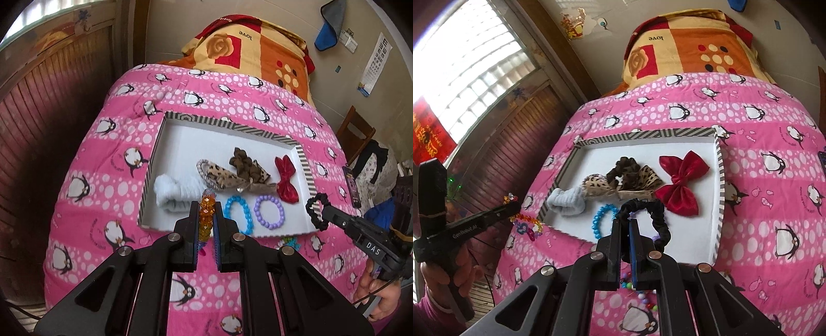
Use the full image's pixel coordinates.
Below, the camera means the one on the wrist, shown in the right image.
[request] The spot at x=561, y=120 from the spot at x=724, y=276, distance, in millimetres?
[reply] approximately 794mm
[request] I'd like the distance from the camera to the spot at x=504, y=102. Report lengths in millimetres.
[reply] approximately 411mm
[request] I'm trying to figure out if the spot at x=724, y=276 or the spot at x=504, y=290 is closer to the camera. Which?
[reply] the spot at x=724, y=276
